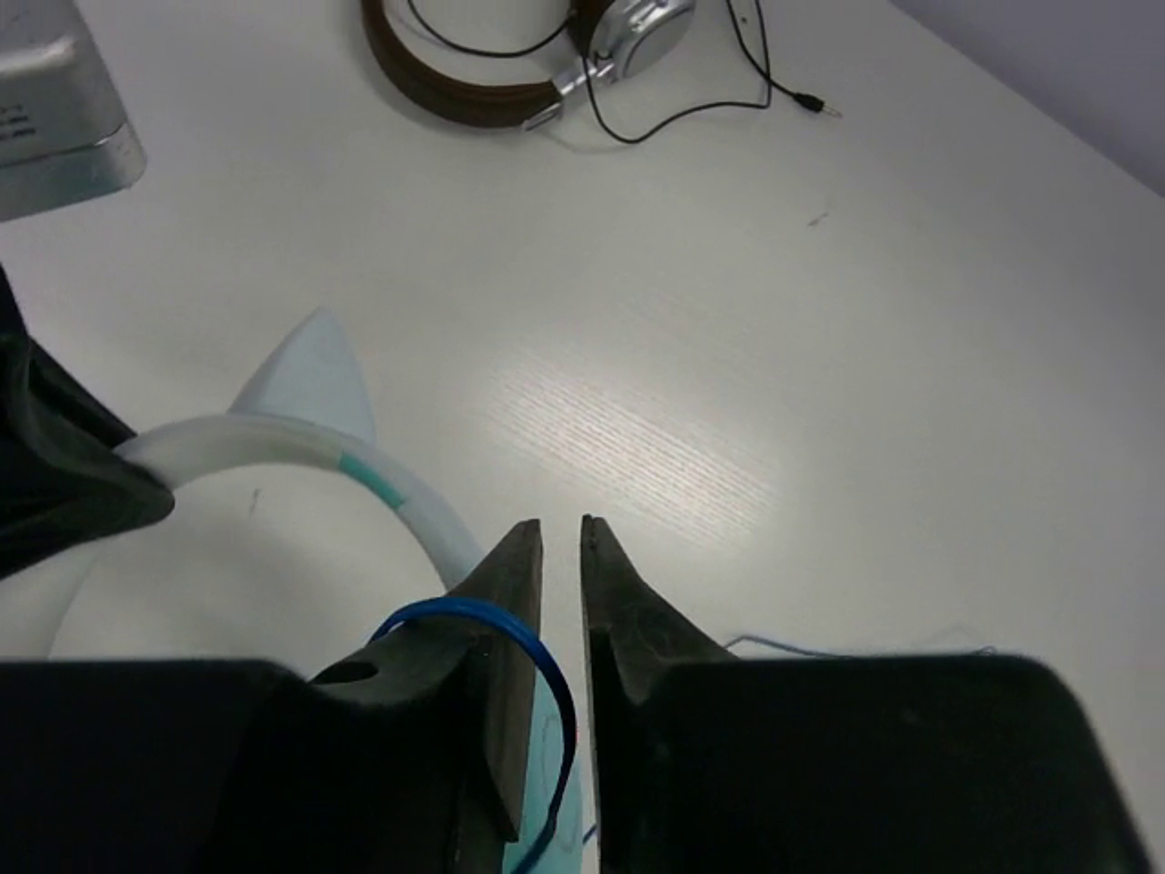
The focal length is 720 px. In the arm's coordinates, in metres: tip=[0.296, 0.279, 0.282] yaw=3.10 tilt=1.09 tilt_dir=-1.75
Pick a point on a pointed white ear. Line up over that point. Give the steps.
Pointed white ear: pixel (310, 381)
Going straight down, the gripper lands at: (461, 568)
Gap right in the image: about -0.060 m
Gap up in the image: about 0.051 m
Image right, in the arm's axes = (cos(yaw), sin(yaw)) = (cos(3.10), sin(3.10)) = (-0.999, 0.042)
Image up, in the arm's axes = (-sin(yaw), cos(yaw)) = (-0.042, -0.999)
Move = gap right * image right + gap up * image up = -0.060 * (-0.999, 0.042) + 0.051 * (-0.042, -0.999) = (0.058, -0.053) m
Target = tip + move = (0.296, 0.279) + (0.058, -0.053) = (0.354, 0.226) m
Distance to move = sqrt(0.058^2 + (-0.053)^2) = 0.079 m
Already lined up (within 0.02 m)? 0.079 >= 0.02, so no
